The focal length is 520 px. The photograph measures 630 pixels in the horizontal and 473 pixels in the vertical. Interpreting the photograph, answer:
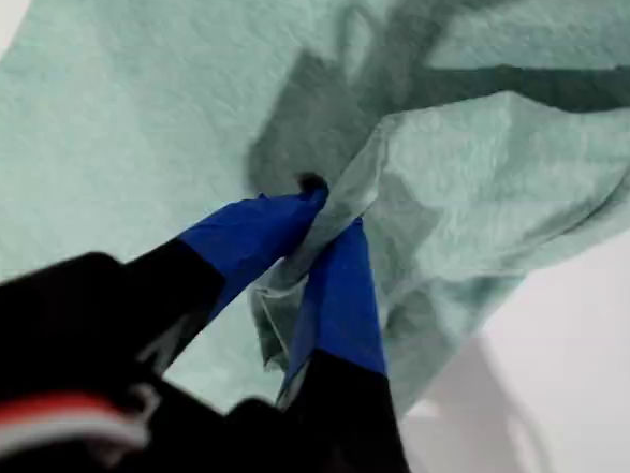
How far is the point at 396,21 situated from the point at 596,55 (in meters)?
0.065

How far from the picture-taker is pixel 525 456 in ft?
0.749

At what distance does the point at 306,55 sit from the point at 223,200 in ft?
0.253

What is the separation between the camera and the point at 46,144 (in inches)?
11.00

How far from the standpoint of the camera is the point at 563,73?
6.57 inches

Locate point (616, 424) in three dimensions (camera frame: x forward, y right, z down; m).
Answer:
(0.206, 0.117, 0.073)

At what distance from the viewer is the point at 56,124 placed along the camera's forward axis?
27.1 cm

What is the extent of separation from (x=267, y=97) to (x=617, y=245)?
142 mm

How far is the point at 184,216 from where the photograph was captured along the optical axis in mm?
257

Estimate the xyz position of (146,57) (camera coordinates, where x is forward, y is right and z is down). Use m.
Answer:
(0.234, -0.074, -0.079)

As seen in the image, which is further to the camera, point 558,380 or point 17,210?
point 17,210

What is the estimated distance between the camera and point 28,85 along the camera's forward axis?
269 mm

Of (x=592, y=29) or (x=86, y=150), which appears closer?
(x=592, y=29)

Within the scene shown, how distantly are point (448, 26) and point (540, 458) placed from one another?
180 millimetres

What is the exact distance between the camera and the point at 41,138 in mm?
280

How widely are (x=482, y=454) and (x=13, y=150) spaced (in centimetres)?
28.5

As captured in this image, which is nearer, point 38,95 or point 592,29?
point 592,29

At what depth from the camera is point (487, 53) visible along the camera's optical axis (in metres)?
0.175

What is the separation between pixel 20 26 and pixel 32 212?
0.333 feet

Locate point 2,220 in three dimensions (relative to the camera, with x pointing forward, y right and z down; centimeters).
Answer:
(31.8, -18.6, -1.0)

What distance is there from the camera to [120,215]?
276 mm
